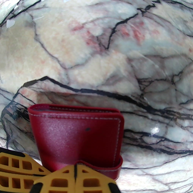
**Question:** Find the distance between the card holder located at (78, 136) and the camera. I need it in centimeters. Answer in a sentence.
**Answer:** In camera coordinates, the card holder located at (78, 136) has a depth of 8.5 centimeters.

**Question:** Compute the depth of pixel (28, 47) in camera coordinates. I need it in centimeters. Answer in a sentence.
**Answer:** From the viewpoint of this photo, pixel (28, 47) is 9.4 centimeters away.

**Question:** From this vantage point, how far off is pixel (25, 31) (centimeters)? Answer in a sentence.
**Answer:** The depth at pixel (25, 31) is 9.1 centimeters.

